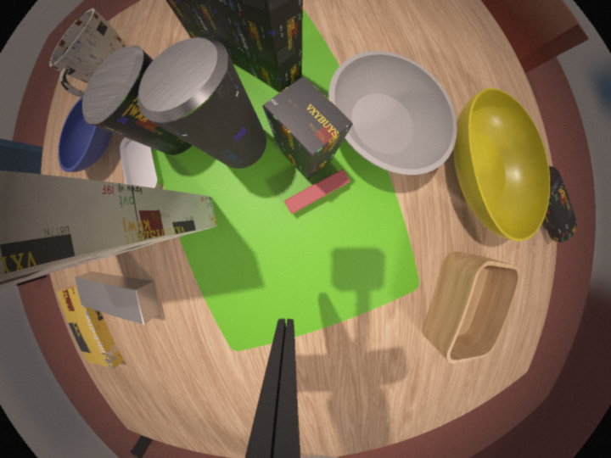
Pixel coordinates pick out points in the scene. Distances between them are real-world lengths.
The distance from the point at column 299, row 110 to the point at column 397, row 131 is 136 mm.
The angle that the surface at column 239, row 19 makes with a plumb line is 0°.
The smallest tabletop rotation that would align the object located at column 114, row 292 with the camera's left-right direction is 0°.
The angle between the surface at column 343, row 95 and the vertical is 31°.
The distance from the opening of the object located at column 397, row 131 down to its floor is 42 mm.
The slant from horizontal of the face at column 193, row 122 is 90°.
